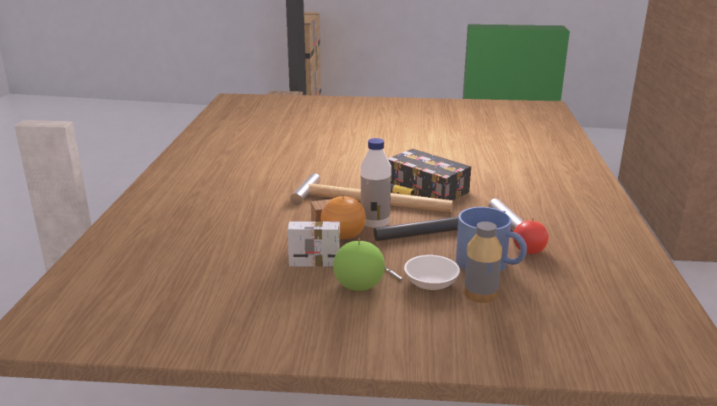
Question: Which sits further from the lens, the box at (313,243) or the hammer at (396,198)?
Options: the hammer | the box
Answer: the hammer

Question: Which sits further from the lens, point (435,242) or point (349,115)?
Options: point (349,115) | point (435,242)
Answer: point (349,115)

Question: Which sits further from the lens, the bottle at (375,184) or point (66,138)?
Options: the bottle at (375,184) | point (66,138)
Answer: point (66,138)

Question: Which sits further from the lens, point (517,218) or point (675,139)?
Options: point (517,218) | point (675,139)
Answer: point (675,139)

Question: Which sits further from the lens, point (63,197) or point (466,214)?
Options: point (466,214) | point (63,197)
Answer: point (63,197)

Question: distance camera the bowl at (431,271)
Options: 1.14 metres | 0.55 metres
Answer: 1.14 metres

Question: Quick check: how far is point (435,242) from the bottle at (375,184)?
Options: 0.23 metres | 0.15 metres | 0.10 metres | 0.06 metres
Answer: 0.15 metres

